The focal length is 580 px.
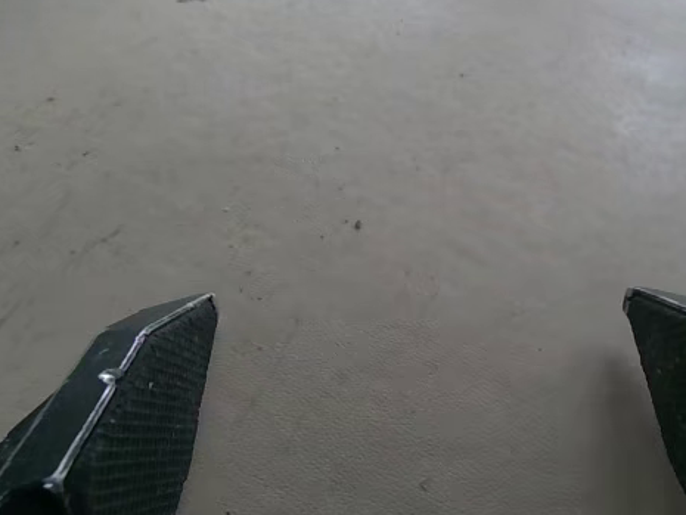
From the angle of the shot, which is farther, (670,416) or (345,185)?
(345,185)

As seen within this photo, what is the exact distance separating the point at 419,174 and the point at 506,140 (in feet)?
0.085

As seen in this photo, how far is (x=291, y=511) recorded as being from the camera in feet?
0.289

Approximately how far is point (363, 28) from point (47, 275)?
0.376 ft

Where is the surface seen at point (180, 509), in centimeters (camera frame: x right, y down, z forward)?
(-2.4, 3.8, 8.8)

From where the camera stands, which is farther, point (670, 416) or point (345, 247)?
point (345, 247)

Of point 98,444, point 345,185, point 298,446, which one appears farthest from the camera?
point 345,185

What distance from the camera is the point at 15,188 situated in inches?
5.17

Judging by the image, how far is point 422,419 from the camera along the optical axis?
9.7cm

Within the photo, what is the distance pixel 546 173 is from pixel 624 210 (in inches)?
0.76

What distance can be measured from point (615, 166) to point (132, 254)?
0.112m

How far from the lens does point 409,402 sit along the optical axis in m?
0.099

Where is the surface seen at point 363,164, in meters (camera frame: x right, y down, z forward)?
(0.005, -0.022, 0.137)

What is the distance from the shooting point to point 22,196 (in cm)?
13.0

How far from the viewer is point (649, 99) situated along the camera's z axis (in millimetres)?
154

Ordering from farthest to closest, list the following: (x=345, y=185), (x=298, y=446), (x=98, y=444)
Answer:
(x=345, y=185), (x=298, y=446), (x=98, y=444)

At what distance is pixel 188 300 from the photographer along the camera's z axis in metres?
0.086

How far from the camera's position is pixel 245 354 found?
4.14 inches

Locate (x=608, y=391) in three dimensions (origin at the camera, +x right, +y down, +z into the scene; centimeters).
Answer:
(4.6, 2.3, 10.0)

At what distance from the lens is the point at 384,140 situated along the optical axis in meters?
0.143

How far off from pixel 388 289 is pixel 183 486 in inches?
1.99

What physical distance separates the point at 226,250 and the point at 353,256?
2.6 cm

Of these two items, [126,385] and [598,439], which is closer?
[126,385]
